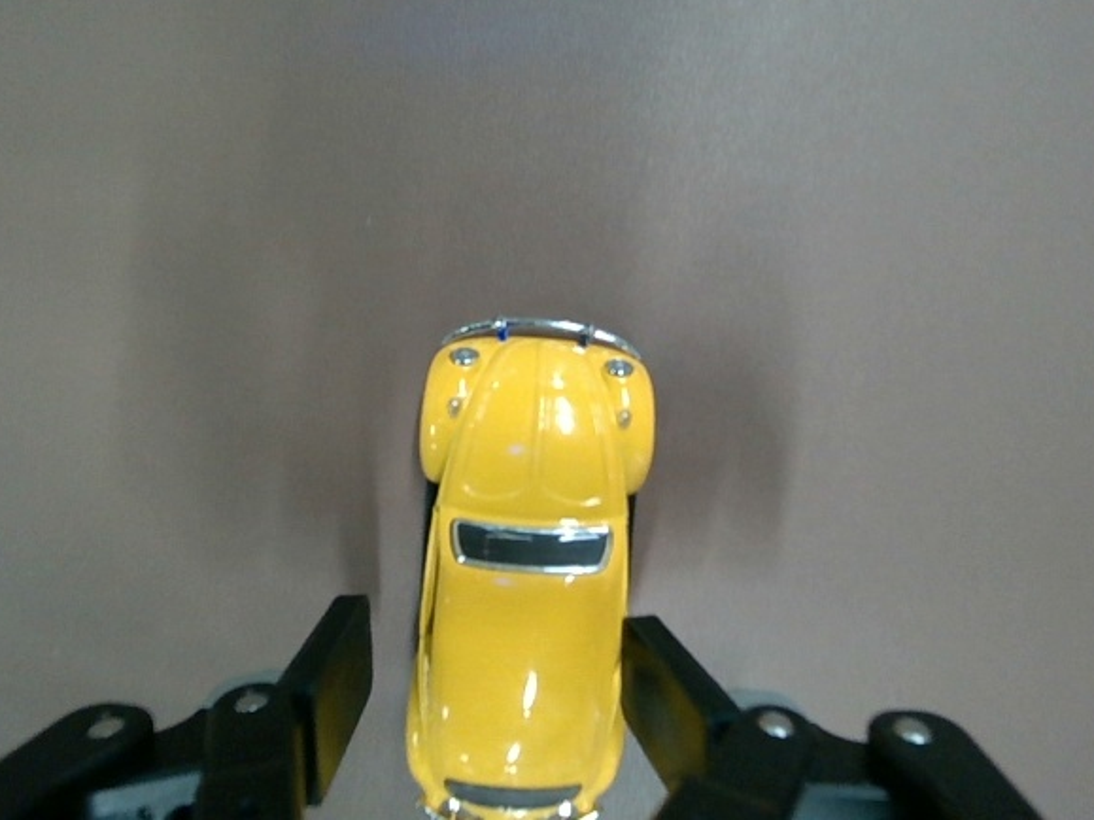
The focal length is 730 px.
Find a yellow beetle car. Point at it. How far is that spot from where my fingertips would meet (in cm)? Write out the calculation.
Where the fingertips would meet: pixel (504, 635), depth ≈ 16.4 cm
Yellow beetle car: pixel (537, 405), depth ≈ 13.7 cm
Forward = object depth − fingertip depth = 13.7 − 16.4 = -2.7 cm
Right of the fingertips ≈ 0.8 cm
Down from the fingertips ≈ -5.3 cm
Straight-line distance = √(forward² + right² + down²) = √((-2.7)² + 0.8² + (-5.3)²) = 6.0 cm
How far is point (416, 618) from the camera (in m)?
0.157
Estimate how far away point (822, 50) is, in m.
0.148
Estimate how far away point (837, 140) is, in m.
0.150
